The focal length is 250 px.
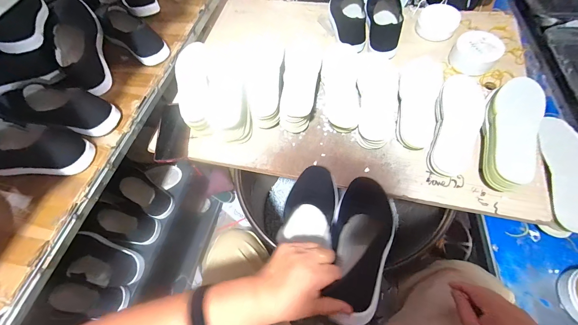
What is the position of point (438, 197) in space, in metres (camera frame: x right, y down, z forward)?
(0.311, 0.072, 0.530)

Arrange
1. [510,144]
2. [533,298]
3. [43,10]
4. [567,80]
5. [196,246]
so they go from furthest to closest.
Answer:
[196,246]
[567,80]
[43,10]
[510,144]
[533,298]

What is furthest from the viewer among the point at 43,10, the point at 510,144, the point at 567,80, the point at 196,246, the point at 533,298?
the point at 196,246

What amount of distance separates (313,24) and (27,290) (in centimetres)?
89.6

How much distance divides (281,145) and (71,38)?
0.549 metres

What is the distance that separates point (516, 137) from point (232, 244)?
0.669m

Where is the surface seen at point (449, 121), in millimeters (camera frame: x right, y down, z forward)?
(351, -90, 558)

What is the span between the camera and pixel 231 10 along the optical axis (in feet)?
2.743

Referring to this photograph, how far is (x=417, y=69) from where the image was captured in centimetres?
65.8

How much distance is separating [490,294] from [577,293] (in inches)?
10.53

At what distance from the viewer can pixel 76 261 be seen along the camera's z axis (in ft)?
2.195

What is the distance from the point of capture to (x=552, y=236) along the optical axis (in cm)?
51.8

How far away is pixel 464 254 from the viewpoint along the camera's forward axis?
3.112 ft

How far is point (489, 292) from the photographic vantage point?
13.48 inches

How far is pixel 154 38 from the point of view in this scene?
606 millimetres

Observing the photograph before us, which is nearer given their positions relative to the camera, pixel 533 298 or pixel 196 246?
pixel 533 298

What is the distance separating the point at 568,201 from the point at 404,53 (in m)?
0.503

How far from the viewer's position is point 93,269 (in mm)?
672

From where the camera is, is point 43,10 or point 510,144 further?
point 43,10

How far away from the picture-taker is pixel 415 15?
2.456 feet

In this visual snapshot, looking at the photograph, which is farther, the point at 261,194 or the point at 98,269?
the point at 261,194

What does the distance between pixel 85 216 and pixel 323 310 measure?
0.467 m

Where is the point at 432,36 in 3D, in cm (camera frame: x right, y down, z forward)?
(40.7, -35.8, 72.2)
